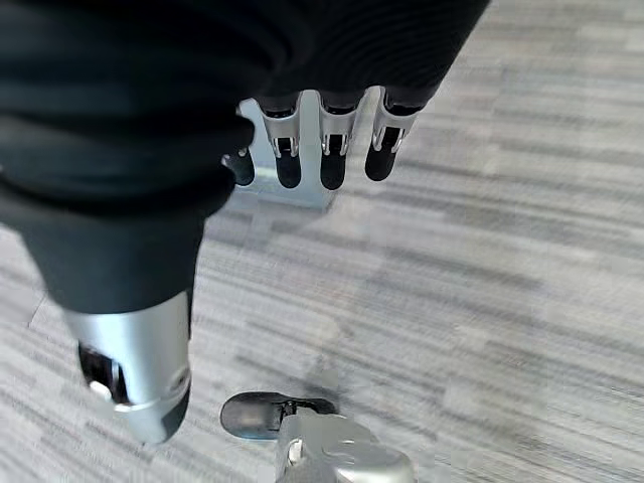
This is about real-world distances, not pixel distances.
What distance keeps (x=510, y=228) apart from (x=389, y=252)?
22.2cm

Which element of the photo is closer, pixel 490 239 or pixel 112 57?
pixel 112 57

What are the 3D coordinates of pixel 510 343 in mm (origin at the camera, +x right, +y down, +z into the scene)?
(341, 144, 533)

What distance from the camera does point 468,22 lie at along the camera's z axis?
74 millimetres

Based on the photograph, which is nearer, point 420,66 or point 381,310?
point 420,66

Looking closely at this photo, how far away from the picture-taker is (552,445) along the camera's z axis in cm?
48.5

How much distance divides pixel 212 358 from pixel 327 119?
0.57 metres

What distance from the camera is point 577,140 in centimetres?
62.9

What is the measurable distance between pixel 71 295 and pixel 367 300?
0.56 metres

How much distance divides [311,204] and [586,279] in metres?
0.51

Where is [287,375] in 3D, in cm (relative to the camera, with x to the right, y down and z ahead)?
(-3.6, 21.8, 58.5)

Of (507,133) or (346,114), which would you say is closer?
(346,114)

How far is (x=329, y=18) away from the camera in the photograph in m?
0.06

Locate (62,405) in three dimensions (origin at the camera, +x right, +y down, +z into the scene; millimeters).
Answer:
(-512, 309, 663)

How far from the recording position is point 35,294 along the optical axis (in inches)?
30.38

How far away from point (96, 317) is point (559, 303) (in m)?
0.67

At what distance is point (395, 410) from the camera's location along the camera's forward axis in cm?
53.6

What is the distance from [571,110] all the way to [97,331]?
890 mm

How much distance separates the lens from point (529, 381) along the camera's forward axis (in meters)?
0.51

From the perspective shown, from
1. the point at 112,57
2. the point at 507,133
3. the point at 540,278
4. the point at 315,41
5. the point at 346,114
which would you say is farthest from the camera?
the point at 507,133

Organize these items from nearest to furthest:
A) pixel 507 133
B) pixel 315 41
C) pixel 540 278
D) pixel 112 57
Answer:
pixel 112 57, pixel 315 41, pixel 540 278, pixel 507 133

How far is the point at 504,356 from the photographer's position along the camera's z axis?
52.8cm

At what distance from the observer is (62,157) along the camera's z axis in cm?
4.6
